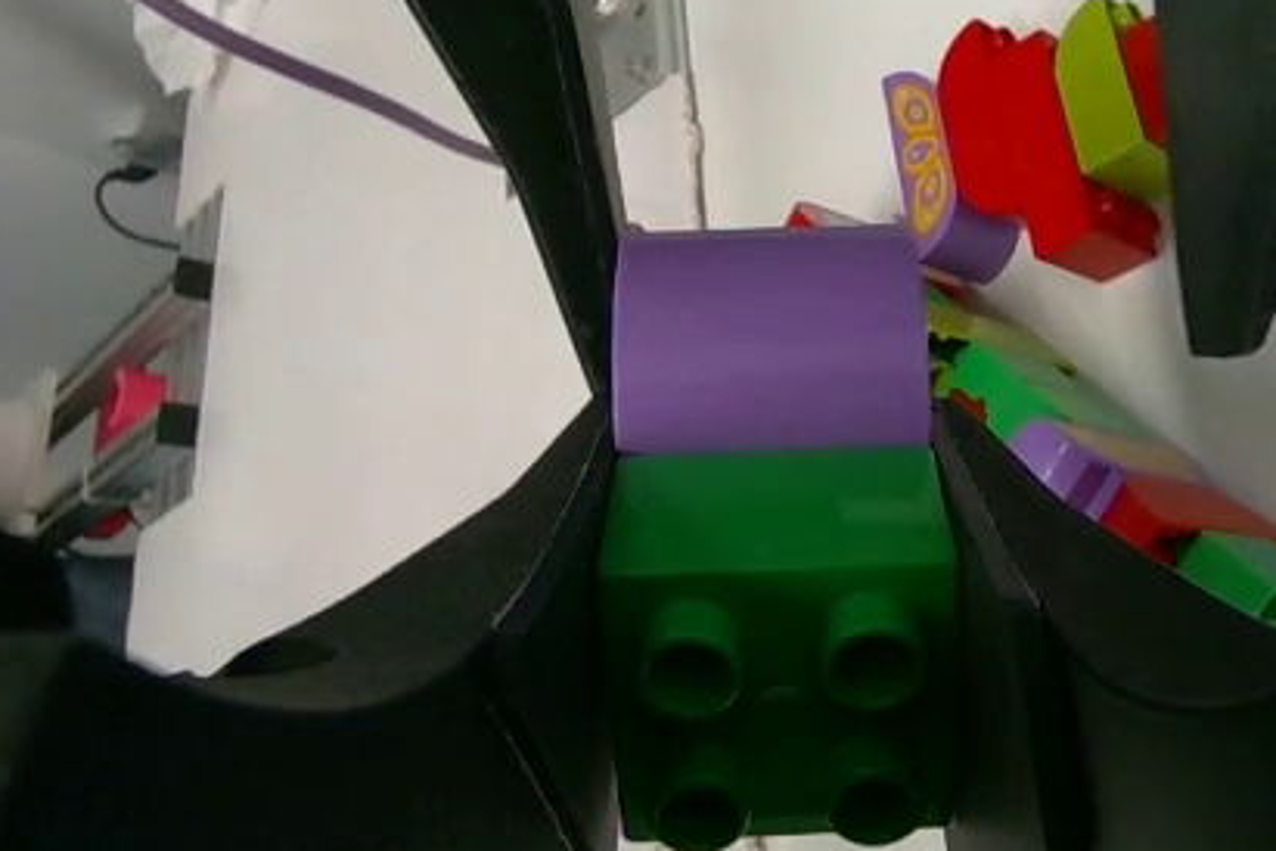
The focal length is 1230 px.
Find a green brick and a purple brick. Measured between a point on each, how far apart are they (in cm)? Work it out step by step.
Green brick: pixel (774, 582), depth ≈ 10.4 cm
Purple brick: pixel (762, 340), depth ≈ 12.3 cm
Gap across the image ≈ 1.9 cm
Depth gap = 12.3 - 10.4 = 1.9 cm
Straight-line distance = √(gap across the image² + depth gap²) = √(1.9² + 1.9²) = 2.7 cm
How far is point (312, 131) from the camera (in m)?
0.79
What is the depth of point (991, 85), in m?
0.34
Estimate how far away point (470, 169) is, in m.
0.61
